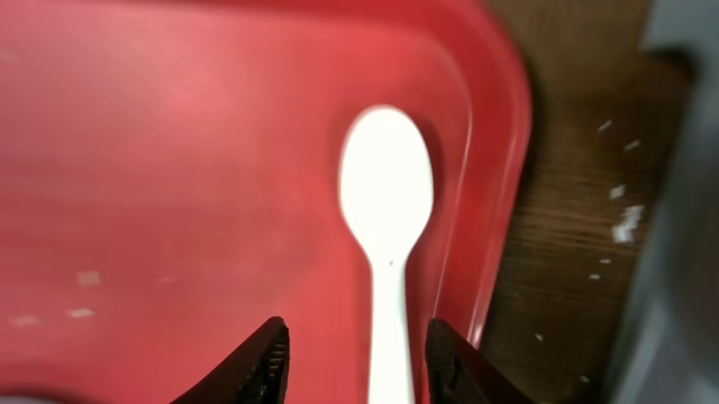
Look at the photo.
Could you estimate how far the surface at <109, 195> is from the camera (cm)? Leave out the unit. 15.4
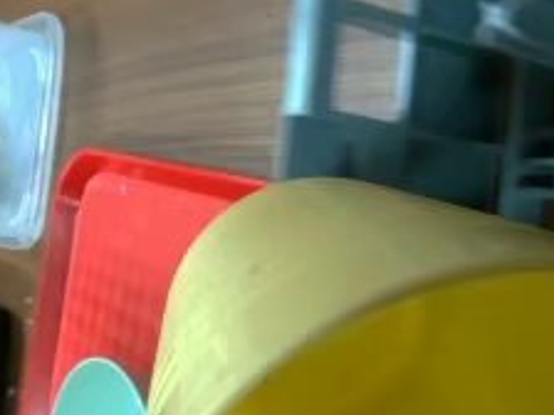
Could you estimate how far the surface at <110, 248> is from the camera (cm)? Leave out the unit. 50.1
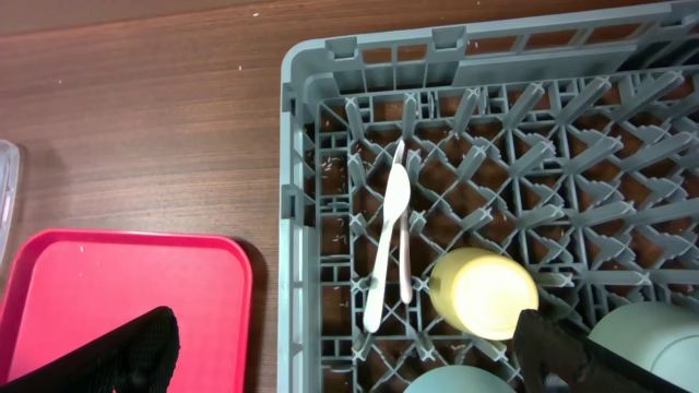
Could you estimate how far the surface at <69, 25> is from the camera (cm)? Leave out the unit. 49.8
